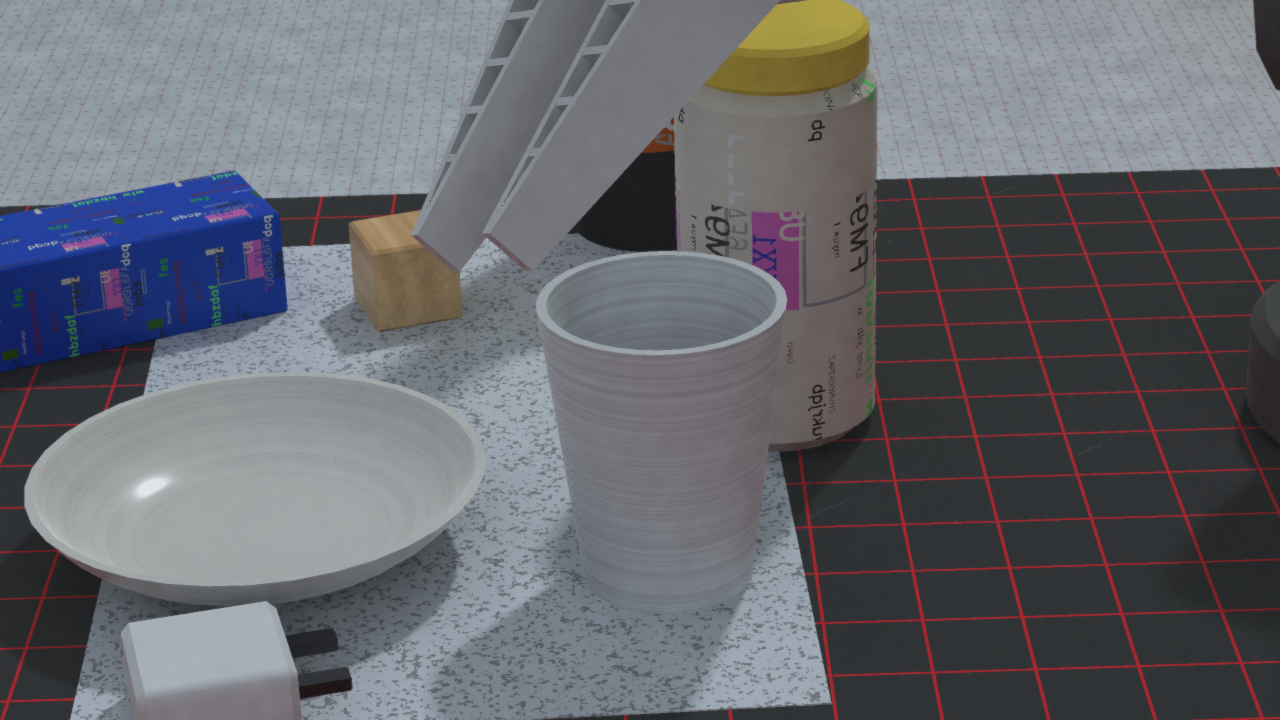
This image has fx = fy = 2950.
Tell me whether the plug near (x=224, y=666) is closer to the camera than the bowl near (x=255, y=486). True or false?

True.

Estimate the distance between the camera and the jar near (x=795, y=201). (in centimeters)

91.0 cm.

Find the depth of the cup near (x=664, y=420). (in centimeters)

82.6 cm.

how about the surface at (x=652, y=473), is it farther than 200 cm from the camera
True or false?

False.

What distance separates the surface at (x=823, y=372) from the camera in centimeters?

93.8 cm.

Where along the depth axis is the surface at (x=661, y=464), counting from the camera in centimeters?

83.4 cm.

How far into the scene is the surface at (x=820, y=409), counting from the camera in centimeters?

94.3 cm.

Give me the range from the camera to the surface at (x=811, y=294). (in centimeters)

92.5 cm.

